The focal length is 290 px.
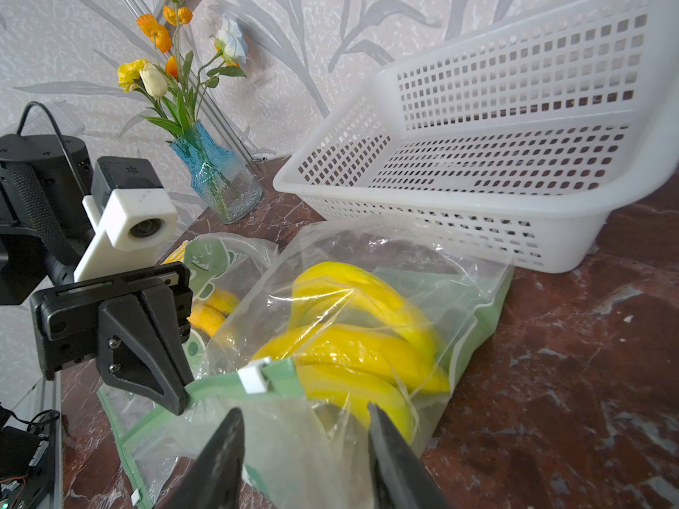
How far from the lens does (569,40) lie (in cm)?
31.1

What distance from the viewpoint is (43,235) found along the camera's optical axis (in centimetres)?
18.9

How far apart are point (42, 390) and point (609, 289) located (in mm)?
964

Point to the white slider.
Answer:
(255,374)

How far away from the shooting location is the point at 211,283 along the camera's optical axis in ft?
1.27

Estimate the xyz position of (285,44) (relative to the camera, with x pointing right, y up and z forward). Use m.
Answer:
(-0.111, 0.393, 0.567)

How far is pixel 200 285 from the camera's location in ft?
1.30

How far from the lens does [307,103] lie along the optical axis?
0.65m

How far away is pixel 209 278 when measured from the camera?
0.40 m

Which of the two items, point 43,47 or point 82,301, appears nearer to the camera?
point 82,301

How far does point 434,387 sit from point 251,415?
13.1 centimetres

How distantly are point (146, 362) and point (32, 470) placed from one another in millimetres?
474

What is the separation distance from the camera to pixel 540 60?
13.07 inches

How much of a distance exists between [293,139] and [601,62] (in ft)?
1.95

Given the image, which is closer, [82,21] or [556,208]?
[556,208]

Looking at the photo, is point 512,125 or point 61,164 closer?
point 61,164

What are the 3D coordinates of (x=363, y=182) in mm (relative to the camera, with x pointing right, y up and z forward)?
(33, 104, 456)

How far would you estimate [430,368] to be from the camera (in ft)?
0.69
